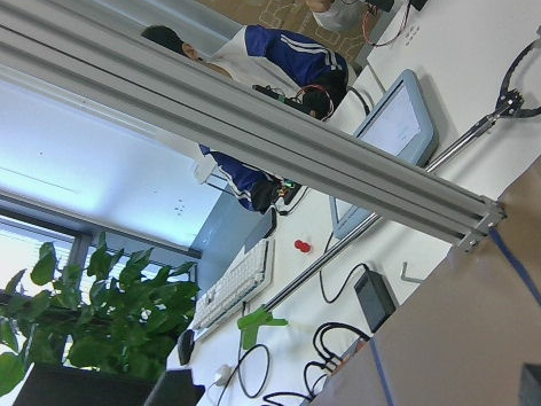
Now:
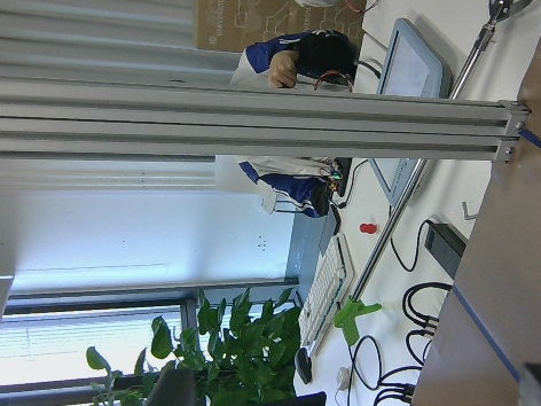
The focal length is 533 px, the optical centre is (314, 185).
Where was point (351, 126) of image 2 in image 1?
[350, 172]
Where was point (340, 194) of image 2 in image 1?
[286, 202]
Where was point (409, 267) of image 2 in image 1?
[329, 299]
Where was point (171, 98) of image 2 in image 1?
[198, 84]
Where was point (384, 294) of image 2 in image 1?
[294, 313]
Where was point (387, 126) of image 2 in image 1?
[382, 184]
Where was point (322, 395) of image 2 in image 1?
[201, 389]
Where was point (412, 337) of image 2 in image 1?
[311, 367]
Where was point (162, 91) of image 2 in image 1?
[192, 74]
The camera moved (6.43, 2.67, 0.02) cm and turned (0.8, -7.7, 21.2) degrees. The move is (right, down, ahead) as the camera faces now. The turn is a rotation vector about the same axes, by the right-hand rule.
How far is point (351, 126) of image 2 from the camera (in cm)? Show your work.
Match in image 1: (350, 172)
Lens distortion: small
With the camera's turn undone = (350, 172) rotated by (-0.8, 7.7, -21.2) degrees = (415, 154)
Shift in x = 415 - 351 = 64 px
Pixels from centre = 415 - 314 = 101 px
Depth = (focal length * move right - pixels from centre * move ahead) / shift = (533 * 6.43 - 101 * 0.02) / 64 = (3427.19 - 2.02) / 64 = 3425.17 / 64 = 53.5 cm
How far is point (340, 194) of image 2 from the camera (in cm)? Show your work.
Match in image 1: (286, 202)
Lens distortion: small
With the camera's turn undone = (286, 202) rotated by (-0.8, 7.7, -21.2) degrees = (366, 205)
Shift in x = 366 - 340 = 26 px
Pixels from centre = 366 - 314 = 52 px
Depth = (focal length * move right - pixels from centre * move ahead) / shift = (533 * 6.43 - 52 * 0.02) / 26 = (3427.19 - 1.04) / 26 = 3426.15 / 26 = 131.8 cm
